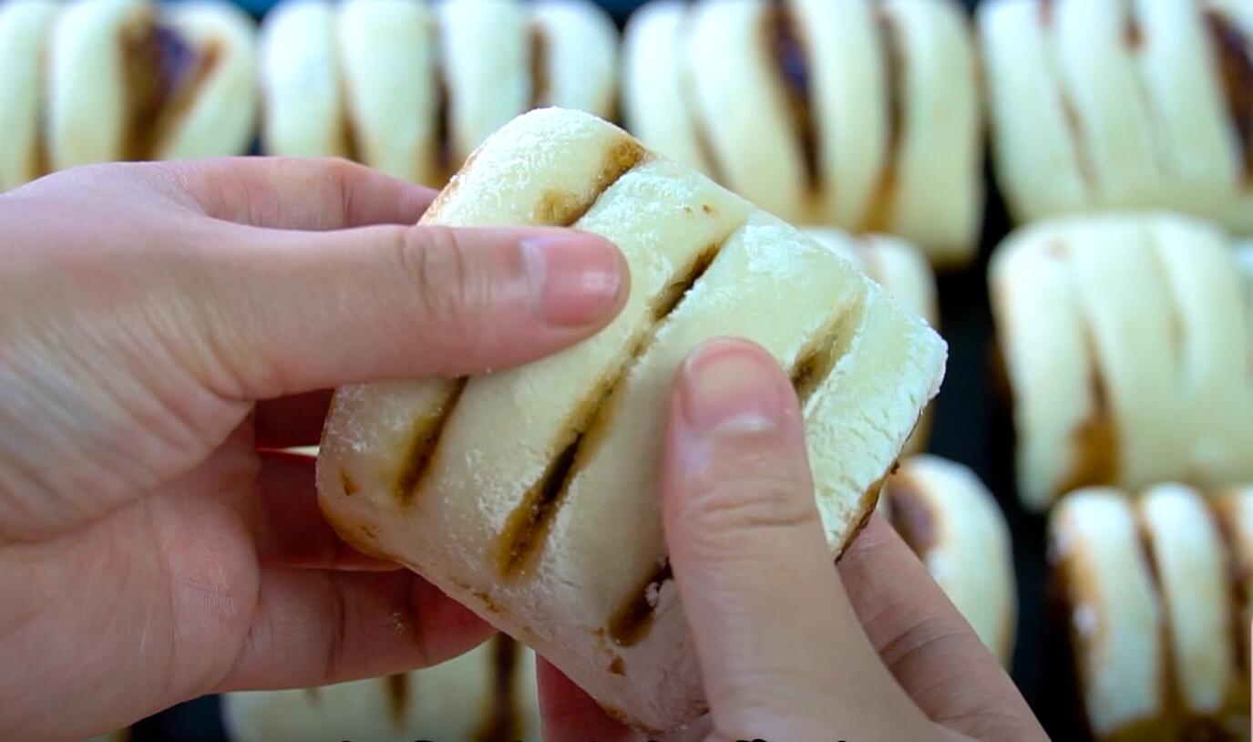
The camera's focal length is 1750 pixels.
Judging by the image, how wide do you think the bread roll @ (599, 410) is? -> about 77 mm
